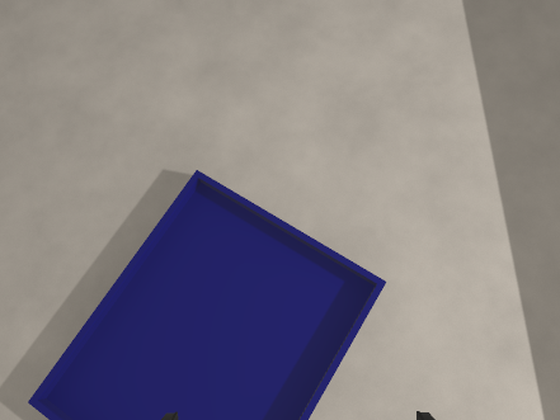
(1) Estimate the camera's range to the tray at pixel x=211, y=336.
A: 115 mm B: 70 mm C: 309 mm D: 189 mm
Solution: C
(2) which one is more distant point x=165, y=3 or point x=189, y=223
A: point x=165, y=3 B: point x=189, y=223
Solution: A
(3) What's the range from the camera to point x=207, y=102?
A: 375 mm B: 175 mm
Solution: A
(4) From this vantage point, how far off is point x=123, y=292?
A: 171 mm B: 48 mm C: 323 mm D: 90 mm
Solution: C
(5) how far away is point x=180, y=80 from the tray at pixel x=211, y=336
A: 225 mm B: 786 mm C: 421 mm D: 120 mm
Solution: A
